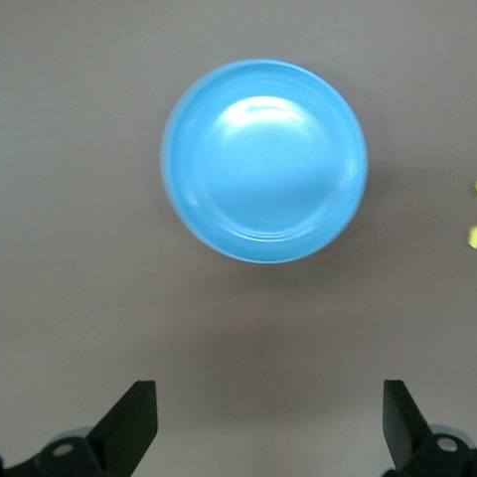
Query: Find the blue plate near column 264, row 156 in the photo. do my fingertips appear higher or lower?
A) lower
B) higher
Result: A
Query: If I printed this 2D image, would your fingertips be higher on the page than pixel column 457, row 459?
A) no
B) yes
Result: B
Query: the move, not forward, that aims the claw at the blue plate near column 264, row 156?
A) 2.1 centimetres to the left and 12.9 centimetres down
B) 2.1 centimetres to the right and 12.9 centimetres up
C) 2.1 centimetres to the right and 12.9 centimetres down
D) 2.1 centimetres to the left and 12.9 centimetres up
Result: D
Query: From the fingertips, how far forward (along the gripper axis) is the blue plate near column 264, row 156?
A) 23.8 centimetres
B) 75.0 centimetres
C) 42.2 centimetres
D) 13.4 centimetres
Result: A
